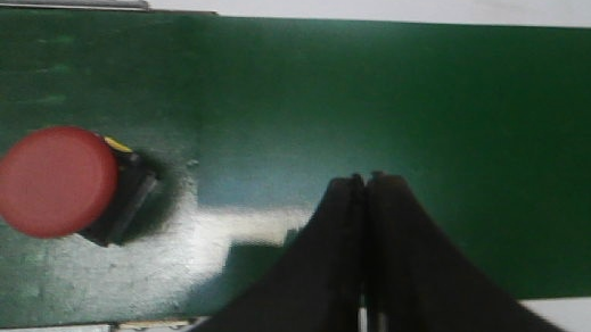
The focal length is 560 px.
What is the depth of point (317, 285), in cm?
7.5
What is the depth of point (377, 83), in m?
0.293
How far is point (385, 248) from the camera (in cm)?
9.2
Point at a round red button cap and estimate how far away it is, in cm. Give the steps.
Location: (59, 173)
Opposite edges: (58, 126), (58, 235)
Apparent size = 235 - 126 = 109 px
True size ~ 3.8 cm
Depth = focal length * true size / apparent size = 560 * 3.8 / 109 = 19.5 cm
